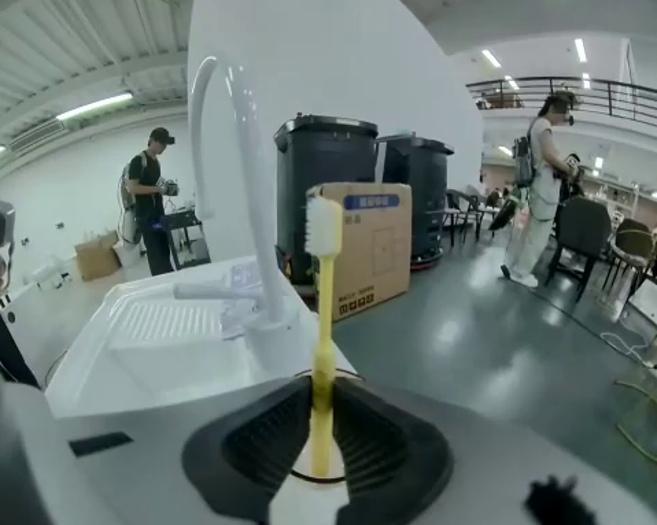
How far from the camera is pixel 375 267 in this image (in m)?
1.124

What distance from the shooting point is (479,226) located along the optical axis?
273.6 cm

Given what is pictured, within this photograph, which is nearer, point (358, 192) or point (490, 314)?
point (358, 192)

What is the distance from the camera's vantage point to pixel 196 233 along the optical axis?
290.0cm

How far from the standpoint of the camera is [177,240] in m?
2.610

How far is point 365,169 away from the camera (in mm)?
1142

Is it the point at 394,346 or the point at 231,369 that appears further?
the point at 394,346

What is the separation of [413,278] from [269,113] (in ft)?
4.795

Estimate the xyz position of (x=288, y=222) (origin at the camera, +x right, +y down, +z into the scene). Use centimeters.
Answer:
(-21.6, -21.8, 110.7)

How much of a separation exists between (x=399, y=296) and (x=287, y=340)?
1.239m

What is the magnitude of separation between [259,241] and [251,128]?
7.3 centimetres

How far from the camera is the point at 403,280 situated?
1291 mm

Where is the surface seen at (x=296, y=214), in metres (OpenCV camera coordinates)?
(-0.161, -0.247, 1.042)

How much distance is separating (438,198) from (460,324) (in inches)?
39.66

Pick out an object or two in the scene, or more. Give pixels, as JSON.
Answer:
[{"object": "yellow toothbrush", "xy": [324, 333]}]

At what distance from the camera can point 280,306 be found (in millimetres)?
163

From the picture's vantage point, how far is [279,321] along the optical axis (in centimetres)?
16.6
